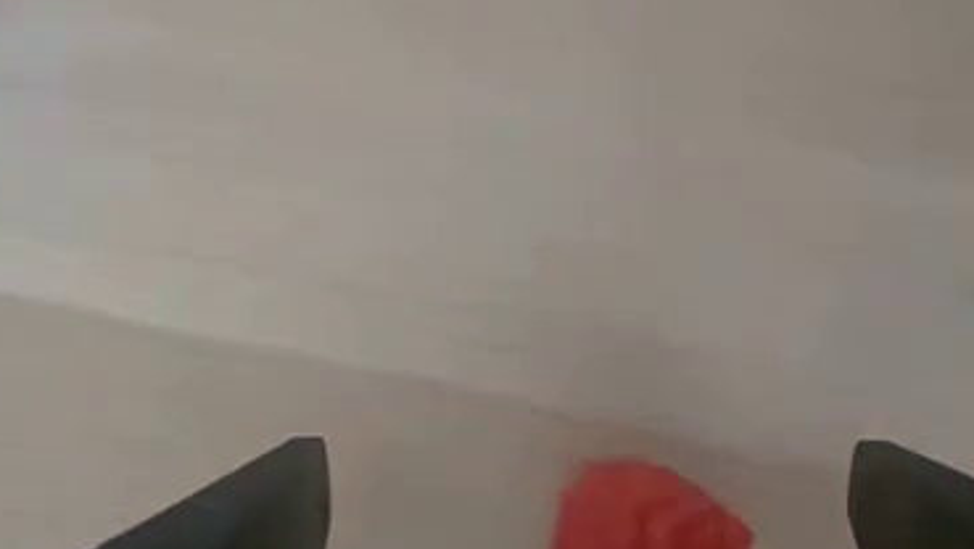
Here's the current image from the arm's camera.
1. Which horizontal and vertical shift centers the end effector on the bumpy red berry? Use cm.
0.8 cm right / 1.7 cm down.
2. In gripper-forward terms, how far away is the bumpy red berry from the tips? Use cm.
1.1 cm.
